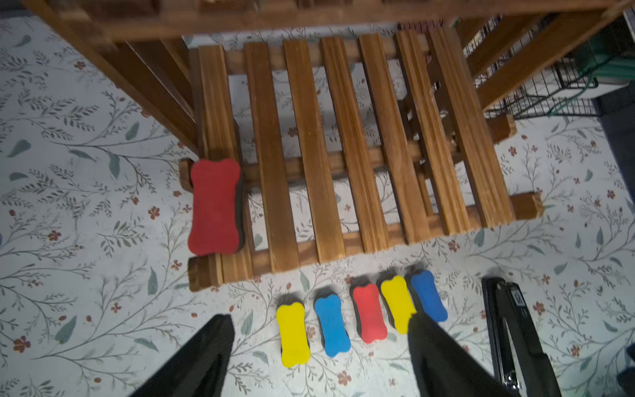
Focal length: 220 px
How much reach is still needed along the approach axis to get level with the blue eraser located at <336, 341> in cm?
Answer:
12.1
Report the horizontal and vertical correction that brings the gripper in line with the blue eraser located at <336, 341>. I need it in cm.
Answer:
right: 2.5 and down: 20.3
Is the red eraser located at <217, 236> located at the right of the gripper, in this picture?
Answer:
No.
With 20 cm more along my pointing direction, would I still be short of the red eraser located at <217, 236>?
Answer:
No.
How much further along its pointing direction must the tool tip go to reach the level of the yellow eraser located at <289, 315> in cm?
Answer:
13.6
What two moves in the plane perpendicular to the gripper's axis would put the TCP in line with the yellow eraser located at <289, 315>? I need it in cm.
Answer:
left: 3.6 and down: 17.4
